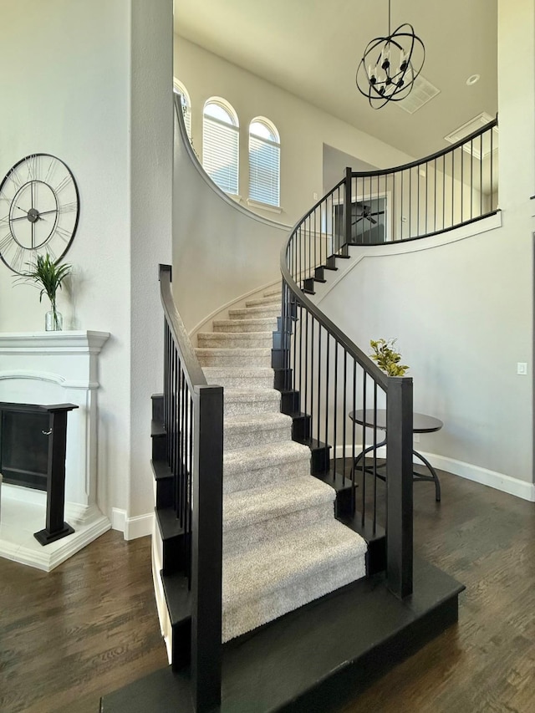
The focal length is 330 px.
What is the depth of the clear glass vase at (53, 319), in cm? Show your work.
Edge pixels: (51, 309), (51, 331)
Physical size ≈ 17.4 cm
Apparent size = 331 - 309 = 22 px
Depth = focal length · physical size / apparent size = 330 · 17.4 / 22 = 261.0 cm
